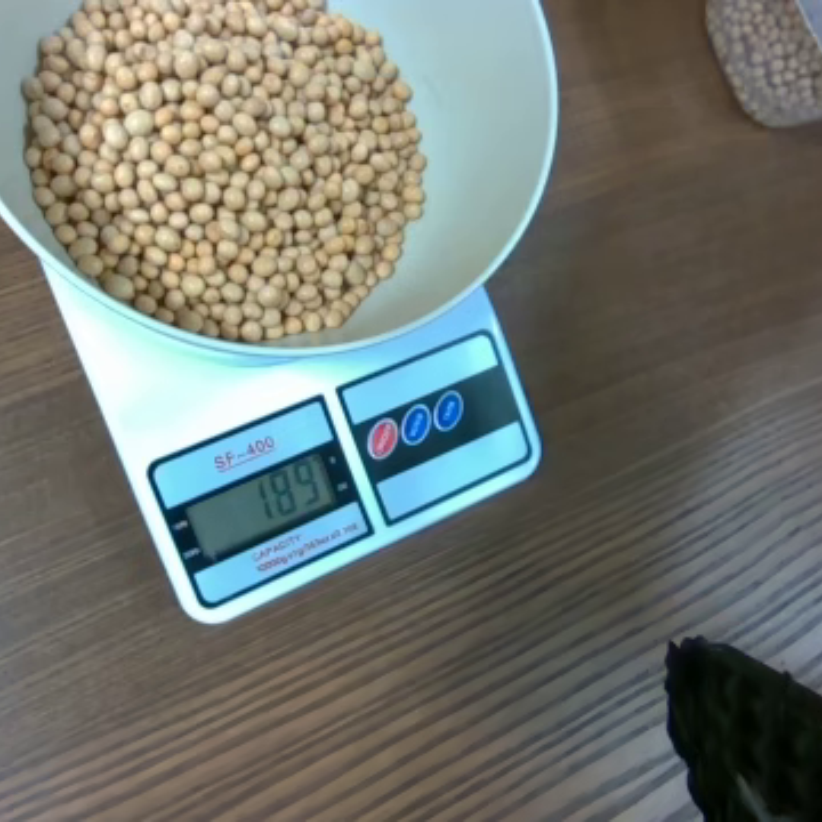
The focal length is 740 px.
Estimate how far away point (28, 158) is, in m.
0.22
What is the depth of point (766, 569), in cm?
33.6
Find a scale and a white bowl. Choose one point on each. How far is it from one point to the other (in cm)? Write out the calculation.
Scale: pixel (304, 457), depth ≈ 26.9 cm
White bowl: pixel (466, 46), depth ≈ 24.2 cm
Gap across the image ≈ 14.7 cm
Depth gap = 26.9 - 24.2 = 2.7 cm
Straight-line distance = √(gap across the image² + depth gap²) = √(14.7² + 2.7²) = 14.9 cm
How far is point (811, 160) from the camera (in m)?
0.37
